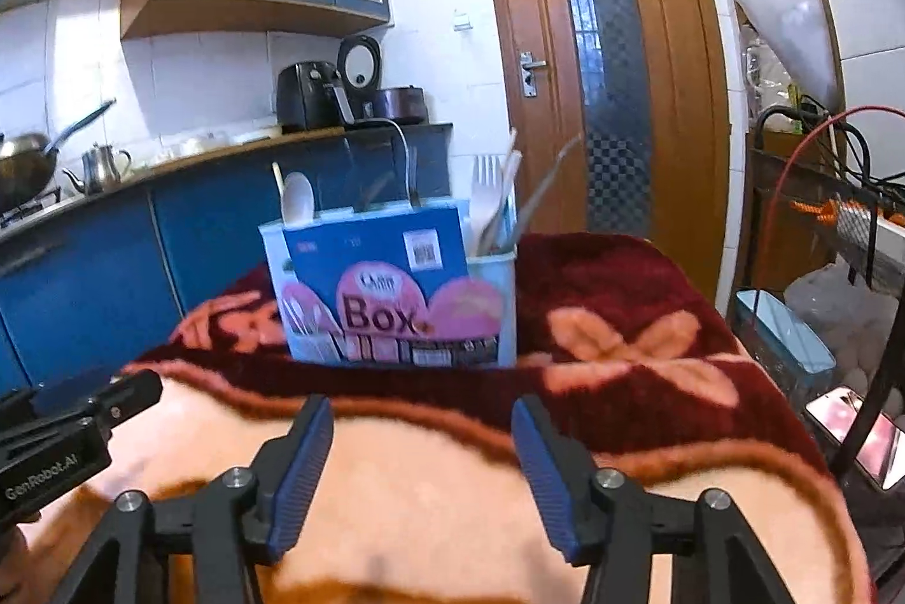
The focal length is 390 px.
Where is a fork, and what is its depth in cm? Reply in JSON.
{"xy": [484, 198], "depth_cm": 28.6}
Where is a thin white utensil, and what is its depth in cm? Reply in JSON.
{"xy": [297, 192], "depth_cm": 31.7}
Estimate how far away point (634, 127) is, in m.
1.159
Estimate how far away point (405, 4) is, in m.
1.357
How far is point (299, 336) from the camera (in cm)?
30.3
